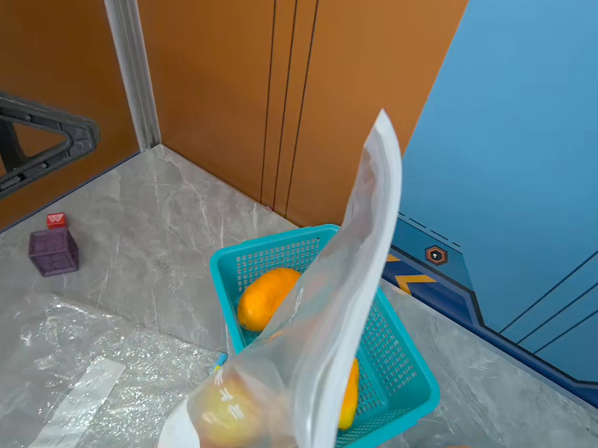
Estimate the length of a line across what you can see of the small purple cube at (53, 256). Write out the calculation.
Real size ≈ 7.4 cm
Edge pixels: (48, 229), (57, 273)
Size in the image = √((57 - 48)² + (273 - 229)²) = 45 px
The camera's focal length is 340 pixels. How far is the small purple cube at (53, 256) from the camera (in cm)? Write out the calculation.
Distance = focal length × real size / size in the image = 340 × 7.4 / 45 = 55.9 cm
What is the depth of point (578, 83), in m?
0.405
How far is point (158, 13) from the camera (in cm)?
65.1
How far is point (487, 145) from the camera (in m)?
0.498
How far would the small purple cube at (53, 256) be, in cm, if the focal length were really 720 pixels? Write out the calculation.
Distance = focal length × real size / size in the image = 720 × 7.4 / 45 = 118.4 cm
